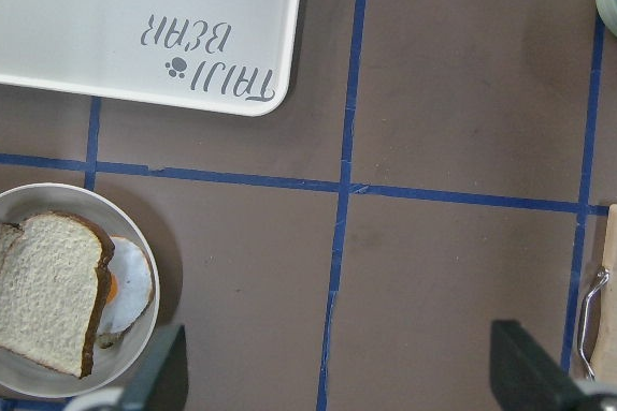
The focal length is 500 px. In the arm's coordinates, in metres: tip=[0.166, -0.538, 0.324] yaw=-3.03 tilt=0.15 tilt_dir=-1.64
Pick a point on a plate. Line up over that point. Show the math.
Plate: at (14, 372)
Where the gripper would land: (302, 226)
Error right in the picture ≈ -0.273 m
Error up in the picture ≈ -0.131 m
Picture right, in the arm's axes = (cos(yaw), sin(yaw)) = (cos(-3.03), sin(-3.03)) = (-0.994, -0.111)
Picture up, in the arm's axes = (-sin(yaw), cos(yaw)) = (0.111, -0.994)
Move = error right · picture right + error up · picture up = -0.273 · (-0.994, -0.111) + (-0.131) · (0.111, -0.994) = (0.257, 0.161) m
Target = tip + move = (0.166, -0.538) + (0.257, 0.161) = (0.423, -0.377) m
Length of the move = √(0.257² + 0.161²) = 0.303 m
Already lined up (within 0.02 m)? 0.303 ≥ 0.02, so no
